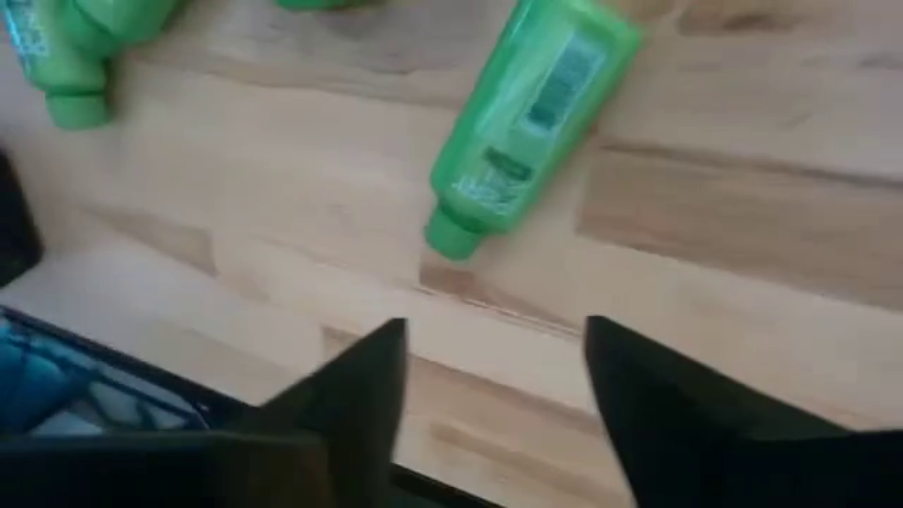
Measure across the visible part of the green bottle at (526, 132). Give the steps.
Real size ~ 3.7 cm
Edge pixels: (467, 100), (567, 155)
Size in pixels = sqrt((567 - 467)**2 + (155 - 100)**2) = 114 px
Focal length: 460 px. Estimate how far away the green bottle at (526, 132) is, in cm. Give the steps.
Distance = focal length * real size / size in pixels = 460 * 3.7 / 114 = 14.9 cm
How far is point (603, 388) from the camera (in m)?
0.095
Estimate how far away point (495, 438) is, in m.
0.239
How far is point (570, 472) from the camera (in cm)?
23.0
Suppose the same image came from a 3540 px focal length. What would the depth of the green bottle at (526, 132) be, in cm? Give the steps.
Distance = focal length * real size / size in pixels = 3540 * 3.7 / 114 = 114.9 cm
